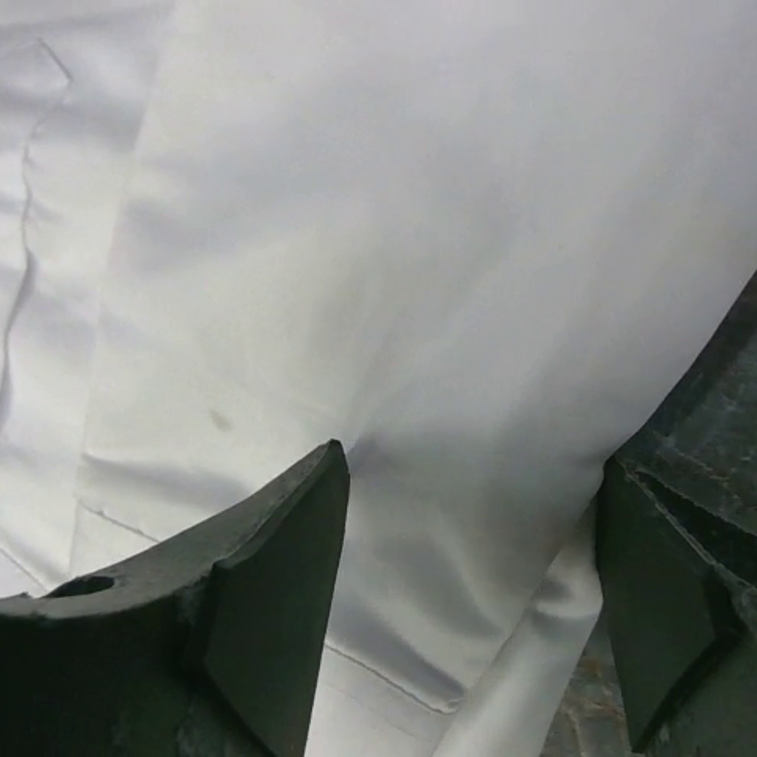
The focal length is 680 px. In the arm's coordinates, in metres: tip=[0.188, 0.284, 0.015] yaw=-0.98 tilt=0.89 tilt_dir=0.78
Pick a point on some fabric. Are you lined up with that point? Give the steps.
Fabric: pixel (218, 232)
Spot straight below the gripper: (465, 457)
Offset right in the image ≈ -0.058 m
Offset up in the image ≈ 0.051 m
Image right, in the arm's axes = (cos(yaw), sin(yaw)) = (cos(-0.98), sin(-0.98)) = (0.557, -0.830)
Image up, in the arm's axes = (-sin(yaw), cos(yaw)) = (0.830, 0.557)
Move = offset right · image right + offset up · image up = -0.058 · (0.557, -0.830) + 0.051 · (0.830, 0.557) = (0.010, 0.077) m
New position = tip + move = (0.188, 0.284) + (0.010, 0.077) = (0.198, 0.361) m
Length of the move = √(0.010² + 0.077²) = 0.078 m
Lined up (within 0.02 m)? 0.078 ≥ 0.02, so no
